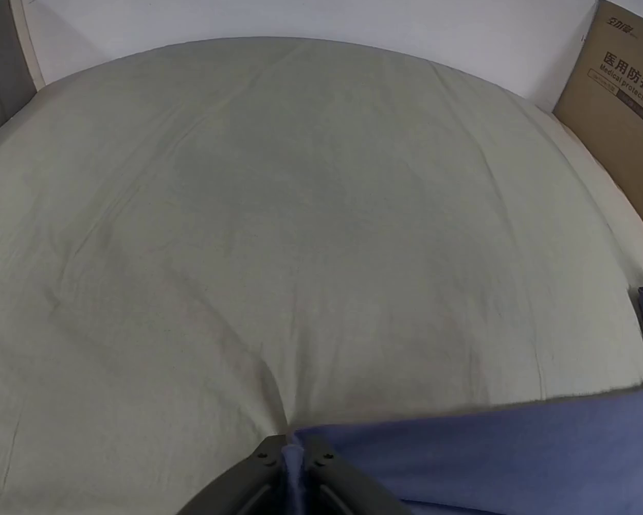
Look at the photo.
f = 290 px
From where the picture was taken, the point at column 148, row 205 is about 164 millimetres away.
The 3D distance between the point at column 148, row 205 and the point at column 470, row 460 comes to 229 millimetres.
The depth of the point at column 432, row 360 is 124 millimetres.
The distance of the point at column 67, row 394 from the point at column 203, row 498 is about 93 millimetres.
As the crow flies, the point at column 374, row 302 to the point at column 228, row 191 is 112 millimetres.
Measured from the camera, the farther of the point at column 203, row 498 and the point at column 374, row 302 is the point at column 374, row 302.
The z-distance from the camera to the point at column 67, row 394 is 88 millimetres.
